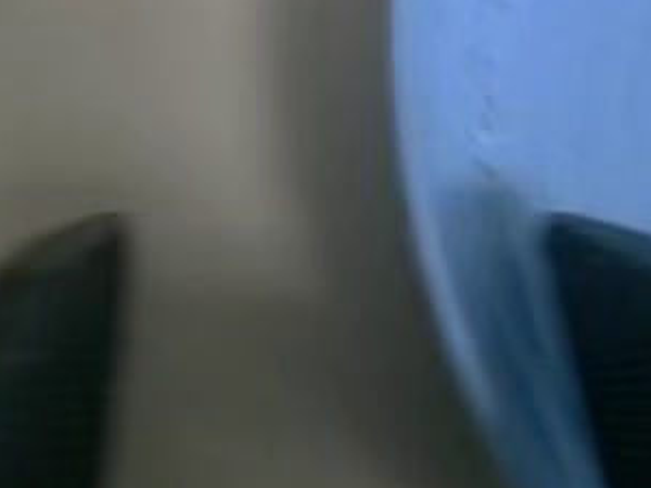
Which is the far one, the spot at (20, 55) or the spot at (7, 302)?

the spot at (20, 55)

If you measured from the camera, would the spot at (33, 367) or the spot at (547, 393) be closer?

the spot at (33, 367)

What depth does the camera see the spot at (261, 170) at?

roughly 4.1 inches

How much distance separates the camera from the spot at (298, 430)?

roughly 3.7 inches

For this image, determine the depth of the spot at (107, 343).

roughly 3.6 inches

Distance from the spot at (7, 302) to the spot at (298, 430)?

roughly 1.4 inches

